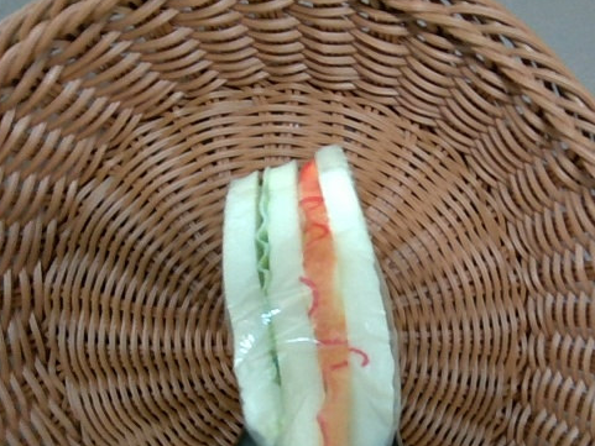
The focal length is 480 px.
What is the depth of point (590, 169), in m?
0.166
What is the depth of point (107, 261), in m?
0.210
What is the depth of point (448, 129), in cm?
20.1
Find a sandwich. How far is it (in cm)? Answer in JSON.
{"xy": [314, 358], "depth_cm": 13.7}
